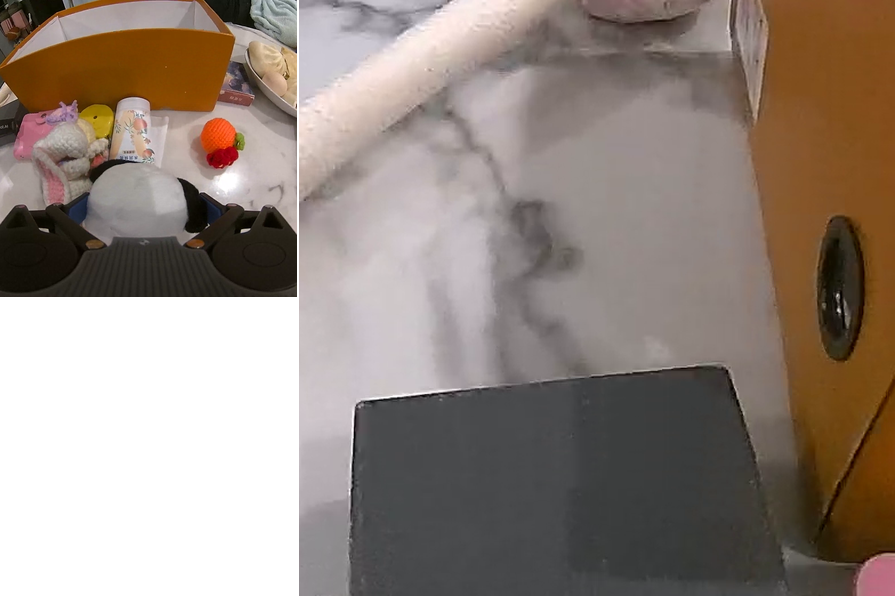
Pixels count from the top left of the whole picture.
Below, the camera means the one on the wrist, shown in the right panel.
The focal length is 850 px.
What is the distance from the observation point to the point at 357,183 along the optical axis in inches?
9.72

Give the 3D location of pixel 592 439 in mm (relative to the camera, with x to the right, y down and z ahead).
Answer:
(-1, 24, 144)

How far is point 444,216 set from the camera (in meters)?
0.237

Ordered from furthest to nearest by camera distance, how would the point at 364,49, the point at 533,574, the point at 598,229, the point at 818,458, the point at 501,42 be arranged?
the point at 364,49 → the point at 501,42 → the point at 598,229 → the point at 818,458 → the point at 533,574

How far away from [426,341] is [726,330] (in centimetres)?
7.3

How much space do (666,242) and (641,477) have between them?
0.343 feet

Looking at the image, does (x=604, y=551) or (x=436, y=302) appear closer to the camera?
(x=604, y=551)

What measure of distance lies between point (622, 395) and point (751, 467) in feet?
0.088

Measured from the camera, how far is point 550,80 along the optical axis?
290 millimetres

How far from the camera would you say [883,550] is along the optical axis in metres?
0.158

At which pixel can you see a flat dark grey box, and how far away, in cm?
[572,561], 12.5 cm

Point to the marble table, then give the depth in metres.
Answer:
(389, 220), 0.235 metres

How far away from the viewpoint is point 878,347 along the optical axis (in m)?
0.132

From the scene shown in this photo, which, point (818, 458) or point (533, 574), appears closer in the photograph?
point (533, 574)

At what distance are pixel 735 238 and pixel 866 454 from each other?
105 millimetres

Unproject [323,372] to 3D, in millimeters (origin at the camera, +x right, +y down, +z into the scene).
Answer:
(-65, 17, 196)

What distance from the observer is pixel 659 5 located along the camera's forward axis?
0.300 metres

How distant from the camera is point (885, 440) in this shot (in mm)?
134

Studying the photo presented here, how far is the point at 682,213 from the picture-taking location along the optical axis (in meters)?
0.240
